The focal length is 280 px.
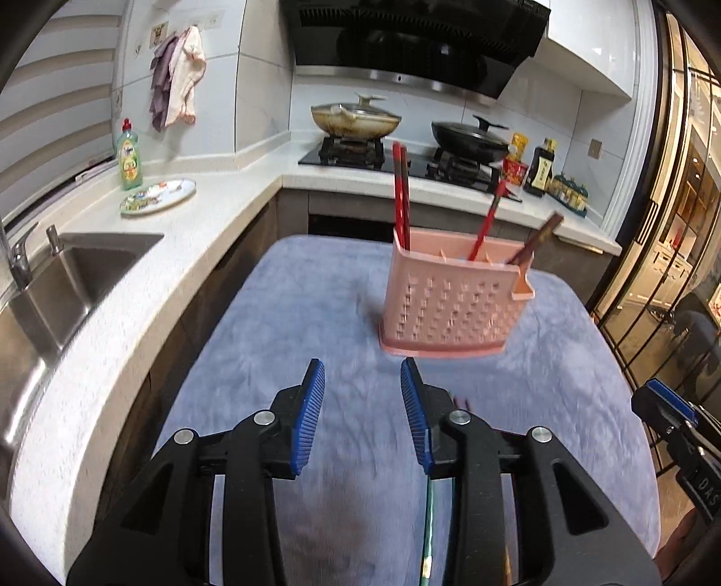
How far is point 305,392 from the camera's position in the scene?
95 mm

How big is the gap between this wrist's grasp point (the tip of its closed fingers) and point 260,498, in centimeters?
8.8

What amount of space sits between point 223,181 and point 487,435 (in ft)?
2.439

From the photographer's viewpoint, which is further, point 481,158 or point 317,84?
point 317,84

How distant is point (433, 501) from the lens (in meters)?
0.203

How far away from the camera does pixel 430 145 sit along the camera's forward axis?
1136mm

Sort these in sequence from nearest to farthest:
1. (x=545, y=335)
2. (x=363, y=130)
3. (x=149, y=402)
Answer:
(x=149, y=402) < (x=545, y=335) < (x=363, y=130)

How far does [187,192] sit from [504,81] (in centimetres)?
122.4

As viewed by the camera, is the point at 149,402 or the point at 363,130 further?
the point at 363,130

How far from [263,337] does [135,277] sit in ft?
0.696

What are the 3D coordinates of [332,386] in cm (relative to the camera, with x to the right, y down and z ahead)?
(-3.3, 10.6, 30.2)

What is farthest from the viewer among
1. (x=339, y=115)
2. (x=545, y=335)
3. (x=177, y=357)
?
(x=339, y=115)

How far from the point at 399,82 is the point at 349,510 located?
51.77 inches

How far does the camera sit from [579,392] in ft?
0.983

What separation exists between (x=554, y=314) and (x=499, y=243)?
259 mm

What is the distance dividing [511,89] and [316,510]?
156.5 cm

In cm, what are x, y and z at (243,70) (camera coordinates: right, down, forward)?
(-32.4, -61.1, 52.6)

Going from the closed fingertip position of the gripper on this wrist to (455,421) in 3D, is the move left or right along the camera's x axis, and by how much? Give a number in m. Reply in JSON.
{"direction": "right", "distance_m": 0.028}

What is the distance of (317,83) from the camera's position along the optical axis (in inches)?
37.91

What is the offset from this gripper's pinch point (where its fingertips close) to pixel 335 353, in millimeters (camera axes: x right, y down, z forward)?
(-33, 41, 208)

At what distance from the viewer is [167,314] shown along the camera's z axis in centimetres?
27.8

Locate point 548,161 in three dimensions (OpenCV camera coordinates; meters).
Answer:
(0.779, -0.548, 0.868)

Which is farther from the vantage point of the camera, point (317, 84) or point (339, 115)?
point (317, 84)

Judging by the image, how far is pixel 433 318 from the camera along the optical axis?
30.8cm

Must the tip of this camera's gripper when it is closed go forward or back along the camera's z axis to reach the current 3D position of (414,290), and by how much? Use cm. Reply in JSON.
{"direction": "forward", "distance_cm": 15.7}

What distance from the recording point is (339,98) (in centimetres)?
101.5

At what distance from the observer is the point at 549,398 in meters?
0.295
